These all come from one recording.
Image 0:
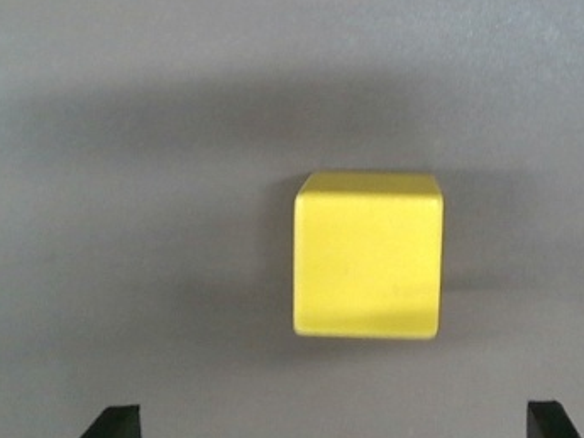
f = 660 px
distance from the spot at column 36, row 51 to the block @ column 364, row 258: 157 millimeters
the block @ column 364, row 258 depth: 222 millimeters
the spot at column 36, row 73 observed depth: 273 millimeters
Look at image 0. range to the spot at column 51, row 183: 282 millimeters
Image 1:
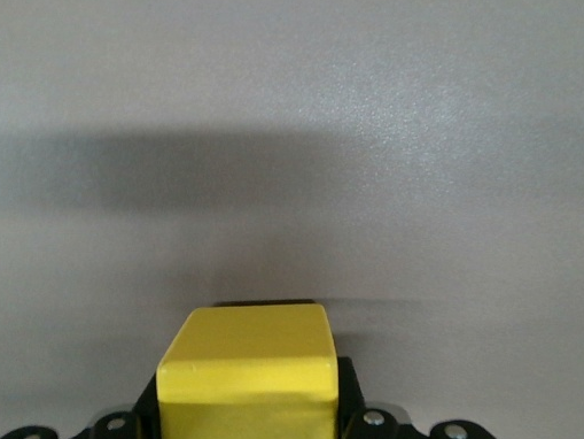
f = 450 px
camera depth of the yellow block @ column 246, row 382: 122 millimeters
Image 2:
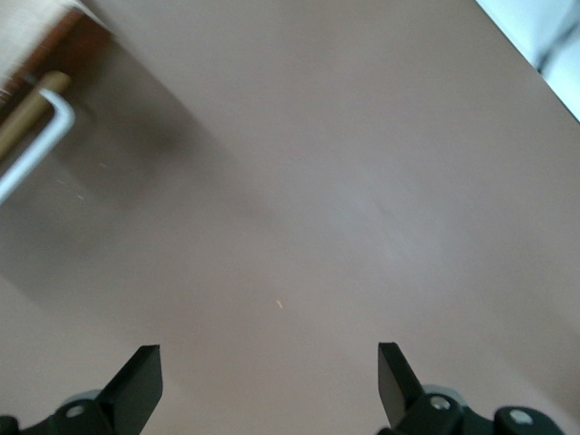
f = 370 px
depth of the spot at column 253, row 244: 527 millimeters
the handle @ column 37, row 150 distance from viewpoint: 369 millimeters
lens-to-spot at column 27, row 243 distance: 515 millimeters
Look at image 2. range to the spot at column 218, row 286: 534 millimeters
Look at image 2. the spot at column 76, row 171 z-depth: 503 millimeters
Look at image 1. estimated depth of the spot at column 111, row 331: 173 millimeters
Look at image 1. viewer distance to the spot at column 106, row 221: 166 millimeters
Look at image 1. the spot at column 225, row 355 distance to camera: 127 millimeters
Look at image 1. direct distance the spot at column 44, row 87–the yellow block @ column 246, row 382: 127 millimeters
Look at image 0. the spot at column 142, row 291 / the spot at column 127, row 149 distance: 60 millimeters
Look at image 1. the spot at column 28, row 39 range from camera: 157 millimeters
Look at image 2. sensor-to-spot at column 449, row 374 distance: 566 millimeters
